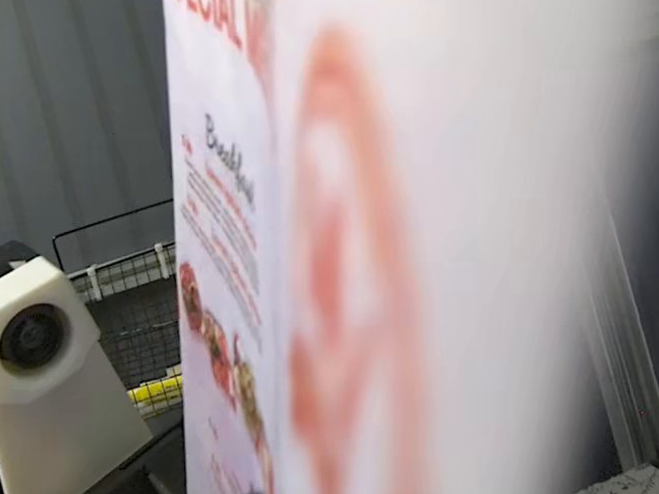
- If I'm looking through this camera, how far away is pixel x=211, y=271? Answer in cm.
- I'd say 12.0 cm.
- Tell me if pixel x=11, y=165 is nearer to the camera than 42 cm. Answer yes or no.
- No
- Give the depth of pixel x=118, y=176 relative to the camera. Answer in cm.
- Estimated at 70.3 cm.
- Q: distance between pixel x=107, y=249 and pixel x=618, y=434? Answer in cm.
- 61.7 cm or so.
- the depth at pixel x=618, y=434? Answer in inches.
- That's 33.3 in.
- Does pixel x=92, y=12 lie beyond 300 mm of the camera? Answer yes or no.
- Yes
